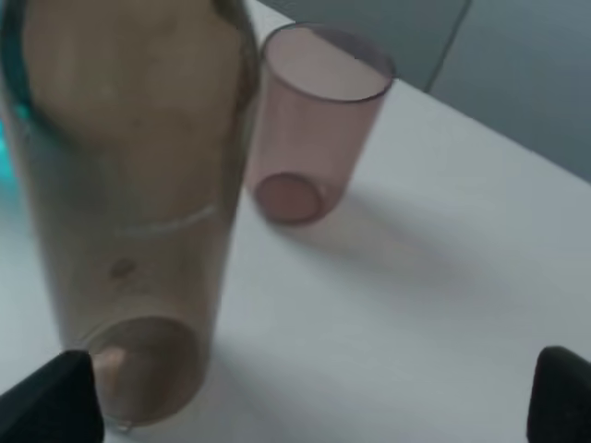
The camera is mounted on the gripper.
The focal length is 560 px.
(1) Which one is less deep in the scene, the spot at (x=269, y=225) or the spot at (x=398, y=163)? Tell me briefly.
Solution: That's the spot at (x=269, y=225).
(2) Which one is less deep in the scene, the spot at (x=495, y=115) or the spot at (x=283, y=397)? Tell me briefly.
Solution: That's the spot at (x=283, y=397).
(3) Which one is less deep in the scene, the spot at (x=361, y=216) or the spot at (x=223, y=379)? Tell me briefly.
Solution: That's the spot at (x=223, y=379).
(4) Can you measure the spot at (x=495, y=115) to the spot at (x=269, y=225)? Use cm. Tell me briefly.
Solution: roughly 36.0 centimetres
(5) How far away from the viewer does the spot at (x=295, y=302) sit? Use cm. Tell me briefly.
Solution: Somewhere near 33.3 centimetres.
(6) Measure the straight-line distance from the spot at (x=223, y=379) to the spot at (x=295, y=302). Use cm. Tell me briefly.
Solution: Estimated: 6.4 centimetres.
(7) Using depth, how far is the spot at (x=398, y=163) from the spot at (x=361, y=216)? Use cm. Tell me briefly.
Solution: Best guess: 6.8 centimetres.
